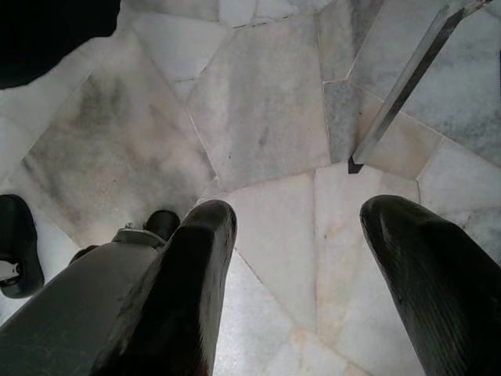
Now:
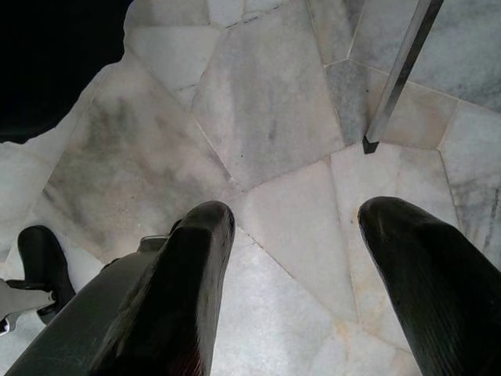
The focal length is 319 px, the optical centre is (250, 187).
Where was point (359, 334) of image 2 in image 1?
[316, 345]
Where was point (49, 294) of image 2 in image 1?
[14, 266]
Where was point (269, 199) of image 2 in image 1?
[250, 203]
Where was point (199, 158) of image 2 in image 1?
[187, 152]
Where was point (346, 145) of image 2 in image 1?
[332, 162]
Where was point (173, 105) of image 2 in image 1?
[169, 95]
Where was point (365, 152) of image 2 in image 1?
[349, 172]
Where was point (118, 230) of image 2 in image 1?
[95, 211]
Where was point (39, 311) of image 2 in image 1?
[1, 282]
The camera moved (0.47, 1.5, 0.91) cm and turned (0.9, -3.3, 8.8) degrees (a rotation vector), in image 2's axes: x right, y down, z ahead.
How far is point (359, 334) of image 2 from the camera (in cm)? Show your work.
Same point in image 1: (316, 345)
Lens distortion: small
Without the rotation = (316, 345) rotated by (-0.9, 3.3, -8.8) degrees = (360, 340)
Parallax in y = 340 − 334 = 6 px, too small to triangulate
Estimated depth ≈ 63.8 cm
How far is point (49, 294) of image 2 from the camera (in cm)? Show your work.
Same point in image 1: (14, 266)
Lens distortion: small
Without the rotation = (14, 266) rotated by (-0.9, 3.3, -8.8) degrees = (55, 301)
Parallax in y = 301 − 294 = 7 px, too small to triangulate
Estimated depth ≈ 56.7 cm
